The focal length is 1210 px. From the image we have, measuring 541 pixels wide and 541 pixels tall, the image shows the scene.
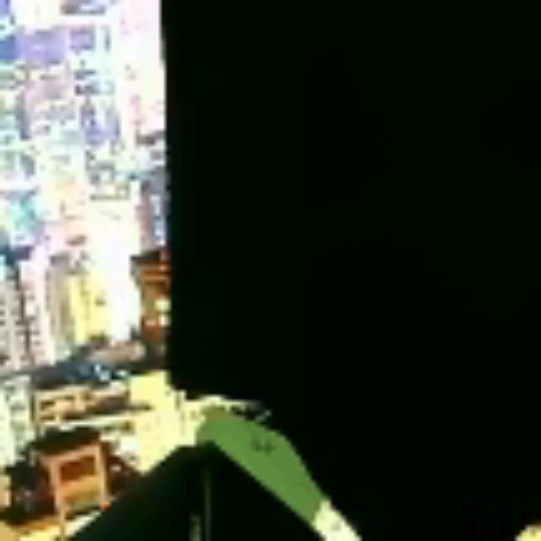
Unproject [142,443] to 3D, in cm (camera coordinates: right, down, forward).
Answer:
(-4.5, 6.2, 42.6)

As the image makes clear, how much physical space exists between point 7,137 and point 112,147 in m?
0.038

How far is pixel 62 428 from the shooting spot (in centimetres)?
42.8

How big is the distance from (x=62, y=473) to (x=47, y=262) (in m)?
0.076

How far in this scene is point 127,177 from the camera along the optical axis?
16.73 inches

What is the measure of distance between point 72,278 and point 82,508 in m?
0.084

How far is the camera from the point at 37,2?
0.427 metres

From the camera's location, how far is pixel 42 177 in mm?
425

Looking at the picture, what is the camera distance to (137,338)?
1.397 ft

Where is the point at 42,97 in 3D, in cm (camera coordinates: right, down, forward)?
(-8.1, -6.2, 42.6)

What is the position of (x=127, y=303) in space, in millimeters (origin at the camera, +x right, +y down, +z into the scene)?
(-51, 12, 425)

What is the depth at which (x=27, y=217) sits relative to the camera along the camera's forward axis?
1.395 ft

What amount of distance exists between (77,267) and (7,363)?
4.3cm

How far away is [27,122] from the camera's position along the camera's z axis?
42.5 centimetres

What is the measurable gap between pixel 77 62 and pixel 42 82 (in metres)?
0.014

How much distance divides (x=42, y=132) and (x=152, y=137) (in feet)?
0.130

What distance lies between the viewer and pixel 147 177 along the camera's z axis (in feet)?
1.393

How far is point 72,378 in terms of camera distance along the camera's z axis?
42.7 cm
